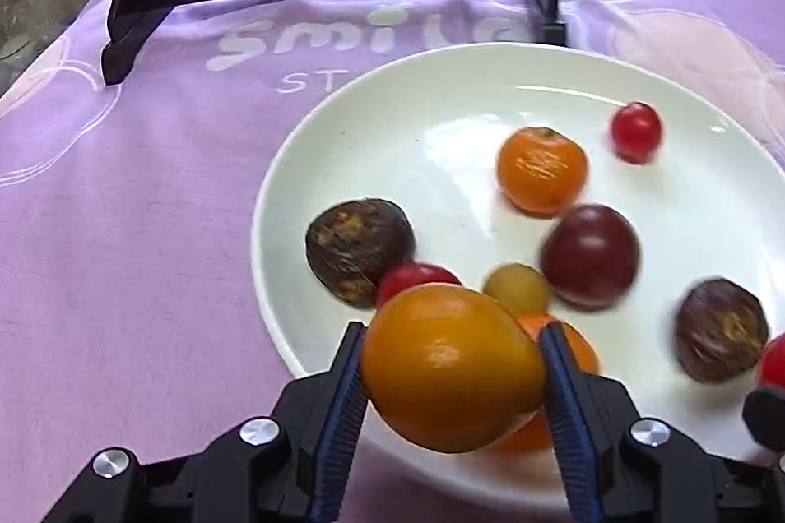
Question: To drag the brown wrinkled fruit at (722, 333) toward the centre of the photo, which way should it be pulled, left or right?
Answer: Left

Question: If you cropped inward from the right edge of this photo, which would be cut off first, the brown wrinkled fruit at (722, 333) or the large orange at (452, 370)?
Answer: The brown wrinkled fruit

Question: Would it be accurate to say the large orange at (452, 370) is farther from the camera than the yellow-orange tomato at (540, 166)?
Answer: No

